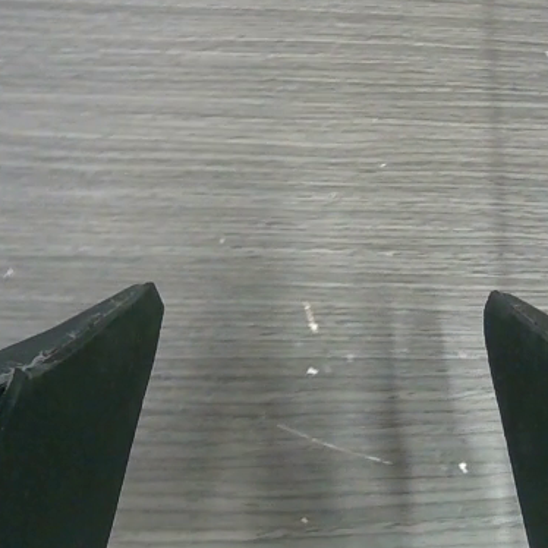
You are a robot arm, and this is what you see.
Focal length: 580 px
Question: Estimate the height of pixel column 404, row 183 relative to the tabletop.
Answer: ~0.00 m

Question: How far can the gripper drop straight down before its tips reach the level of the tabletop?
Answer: ~0.04 m

